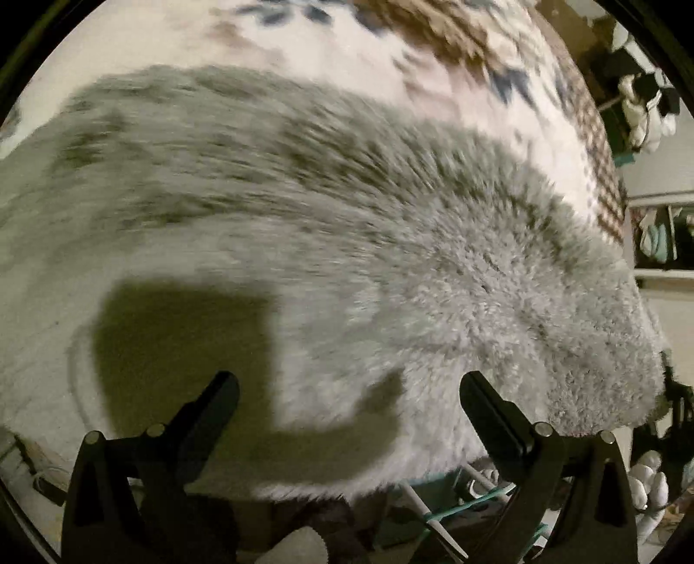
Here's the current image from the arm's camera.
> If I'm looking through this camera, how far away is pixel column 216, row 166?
It's 9.9 cm away.
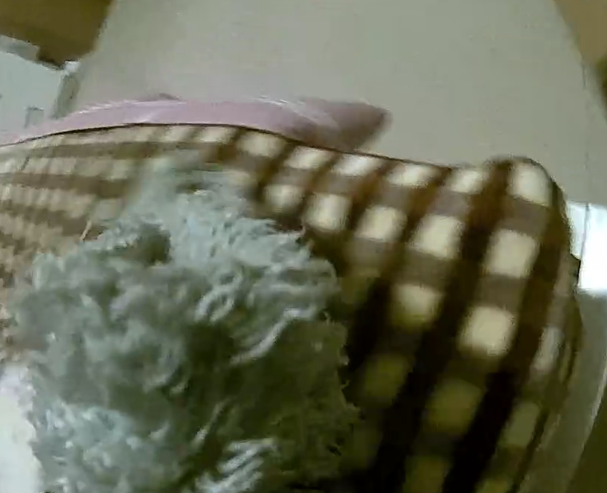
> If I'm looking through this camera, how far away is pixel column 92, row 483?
It's 6.2 cm away.
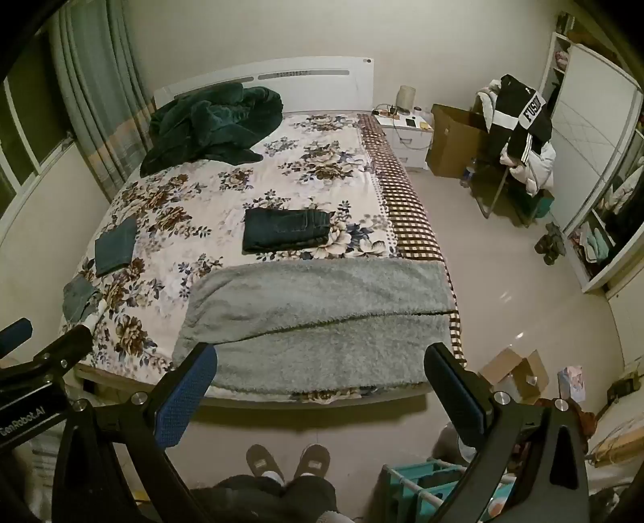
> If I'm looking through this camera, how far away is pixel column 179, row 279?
It's 99.4 cm away.
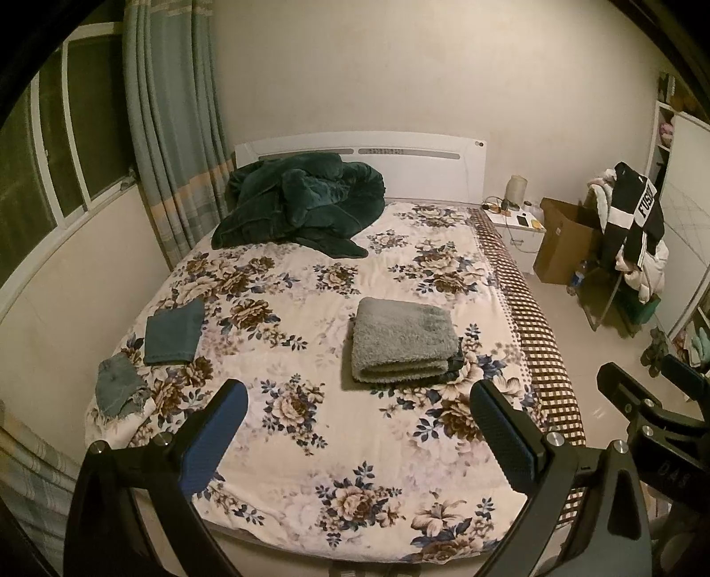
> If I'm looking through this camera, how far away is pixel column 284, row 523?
It's 56.9 cm away.
